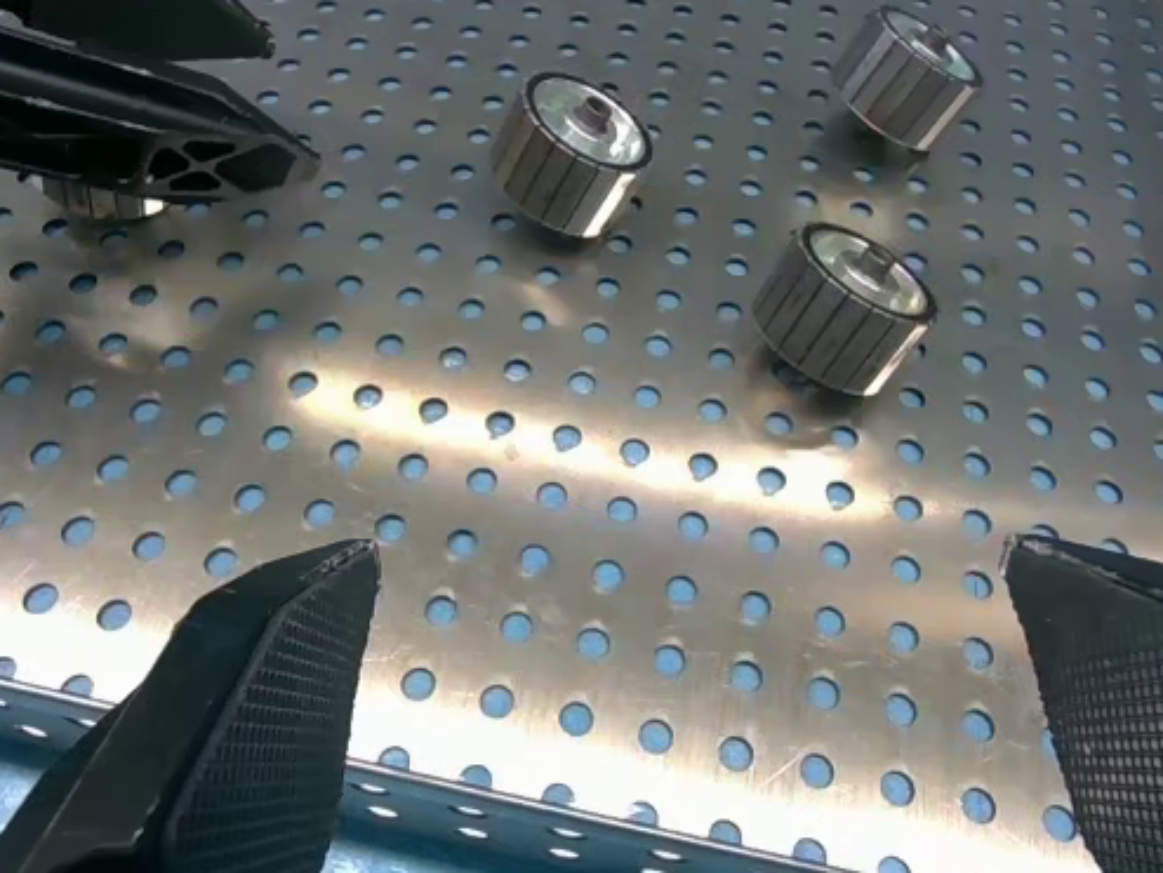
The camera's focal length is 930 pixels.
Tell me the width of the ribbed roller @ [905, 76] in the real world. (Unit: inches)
1.4 inches
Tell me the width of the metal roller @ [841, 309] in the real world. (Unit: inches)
1.4 inches
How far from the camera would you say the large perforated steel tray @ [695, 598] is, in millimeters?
188 millimeters
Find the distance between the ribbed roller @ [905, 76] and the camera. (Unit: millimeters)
253 millimeters
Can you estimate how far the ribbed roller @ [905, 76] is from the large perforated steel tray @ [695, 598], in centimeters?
16.2 centimeters
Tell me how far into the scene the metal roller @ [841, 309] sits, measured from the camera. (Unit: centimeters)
19.5 centimeters
